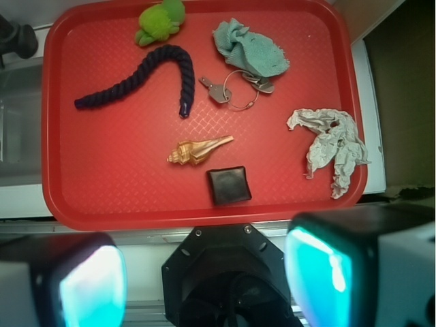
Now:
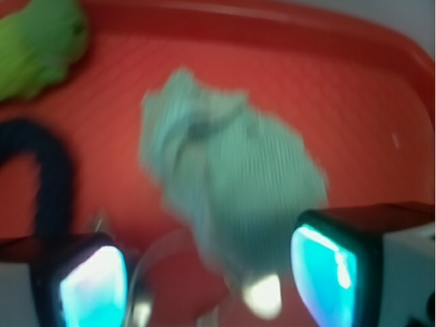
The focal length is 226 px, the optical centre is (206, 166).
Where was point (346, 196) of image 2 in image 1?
[293, 60]
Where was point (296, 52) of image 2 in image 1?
[263, 9]
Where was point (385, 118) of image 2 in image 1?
[305, 29]
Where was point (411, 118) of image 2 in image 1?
[318, 27]
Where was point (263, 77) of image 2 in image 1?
[252, 21]
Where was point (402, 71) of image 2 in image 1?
[310, 9]
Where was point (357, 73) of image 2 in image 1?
[290, 13]
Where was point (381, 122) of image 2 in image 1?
[304, 31]
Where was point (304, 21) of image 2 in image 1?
out of view
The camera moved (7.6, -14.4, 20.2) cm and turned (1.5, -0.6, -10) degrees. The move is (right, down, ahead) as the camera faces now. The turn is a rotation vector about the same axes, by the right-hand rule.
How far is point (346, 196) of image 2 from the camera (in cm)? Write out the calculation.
In image 1: (293, 60)
Lens distortion: small
Without the rotation = (293, 60) rotated by (-1.5, 0.6, 10) degrees = (311, 83)
Shift in y = 83 - 196 = -113 px
Pixels from centre = 83 - 166 = -83 px
Depth = (focal length × move down - pixels from centre × move ahead) / shift = (226 × (-14.4) - (-83) × 20.2) / (-113) = (-3254.4 - (-1676.6)) / (-113) = -1577.8 / (-113) = 14.0 cm
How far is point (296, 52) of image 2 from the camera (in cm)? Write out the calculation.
In image 1: (263, 9)
Lens distortion: too large to triangulate
Depth ≈ 13.8 cm
